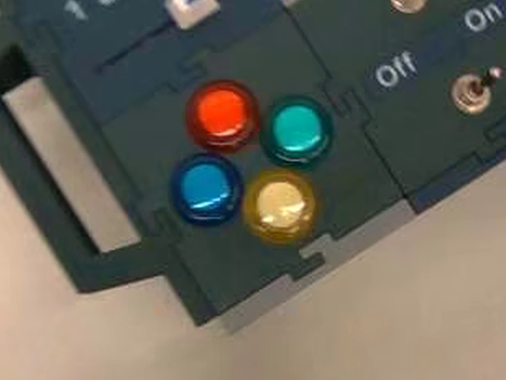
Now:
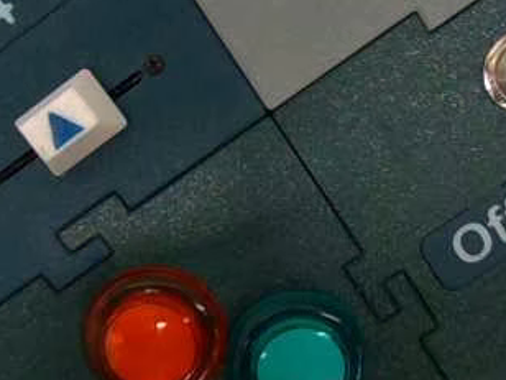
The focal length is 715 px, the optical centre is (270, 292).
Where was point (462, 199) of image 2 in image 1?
[381, 53]
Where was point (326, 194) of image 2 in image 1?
[312, 50]
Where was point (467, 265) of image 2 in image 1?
[385, 87]
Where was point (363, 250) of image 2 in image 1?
[331, 77]
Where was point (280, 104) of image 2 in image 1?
[291, 5]
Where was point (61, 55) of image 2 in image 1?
out of view
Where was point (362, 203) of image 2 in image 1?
[330, 53]
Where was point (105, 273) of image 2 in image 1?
[200, 83]
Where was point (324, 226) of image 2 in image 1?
[311, 64]
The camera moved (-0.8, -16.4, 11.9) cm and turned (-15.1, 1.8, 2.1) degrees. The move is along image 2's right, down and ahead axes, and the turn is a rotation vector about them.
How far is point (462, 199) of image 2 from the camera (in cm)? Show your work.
Match in image 1: (381, 53)
Lens distortion: small
Corrected for the turn = (381, 53) rotated by (15.1, -1.8, -2.1) degrees = (358, -185)
Parallax in y = -185 - 199 = -384 px
Pixels from centre = -185 - 292 = -477 px
Depth = (focal length * move down - pixels from centre * move ahead) / parallax = (715 * (-16.4) - (-477) * 11.9) / (-384) = (-11726 - (-5676.3)) / (-384) = -6049.7 / (-384) = 15.8 cm
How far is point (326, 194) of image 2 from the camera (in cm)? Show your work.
Match in image 1: (312, 50)
Lens distortion: small
Corrected for the turn = (312, 50) rotated by (15.1, -1.8, -2.1) degrees = (280, -187)
Parallax in y = -187 - 194 = -381 px
Pixels from centre = -187 - 292 = -479 px
Depth = (focal length * move down - pixels from centre * move ahead) / parallax = (715 * (-16.4) - (-479) * 11.9) / (-381) = (-11726 - (-5700.1)) / (-381) = -6025.9 / (-381) = 15.8 cm
